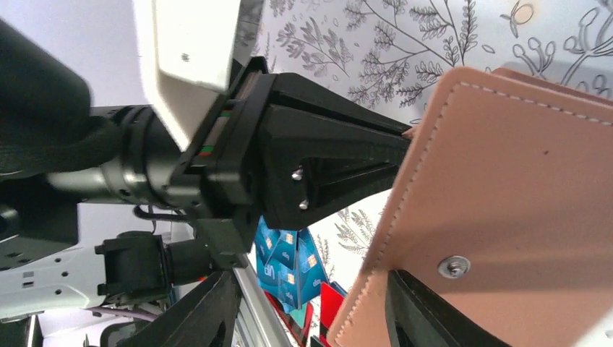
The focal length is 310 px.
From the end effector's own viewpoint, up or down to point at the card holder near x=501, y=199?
up
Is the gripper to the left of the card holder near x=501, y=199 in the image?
yes
